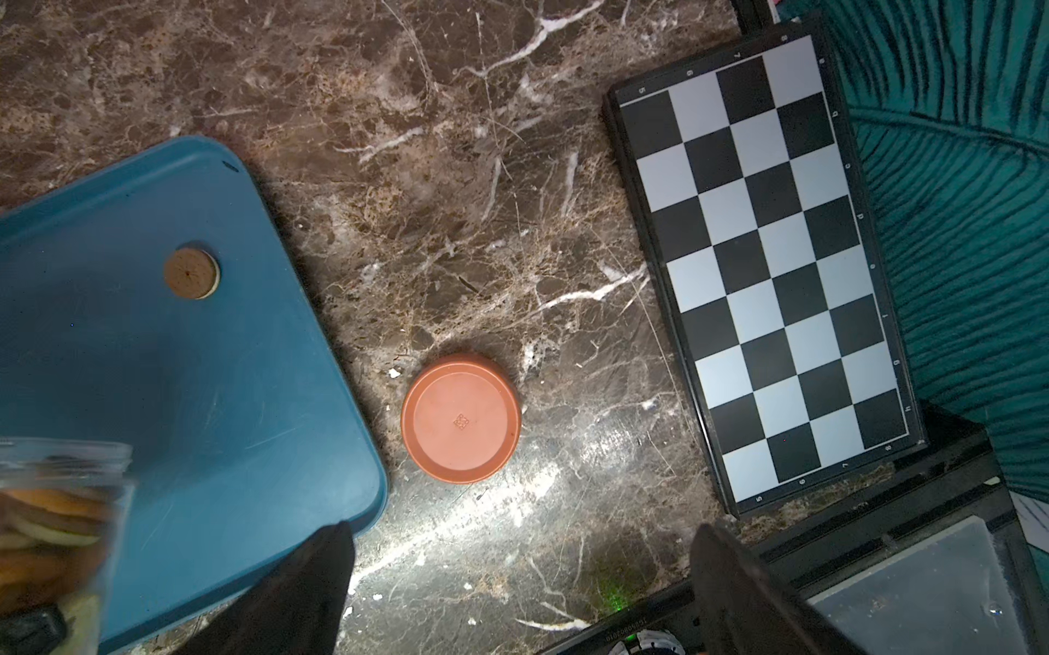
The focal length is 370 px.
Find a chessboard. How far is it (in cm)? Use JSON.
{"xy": [730, 126], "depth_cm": 23.1}
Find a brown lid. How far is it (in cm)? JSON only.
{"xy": [460, 412], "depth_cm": 24.7}
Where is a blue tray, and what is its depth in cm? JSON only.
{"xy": [213, 383], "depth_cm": 24.9}
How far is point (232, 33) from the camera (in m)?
0.242
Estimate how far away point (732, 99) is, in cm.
23.0
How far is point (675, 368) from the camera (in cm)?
27.0
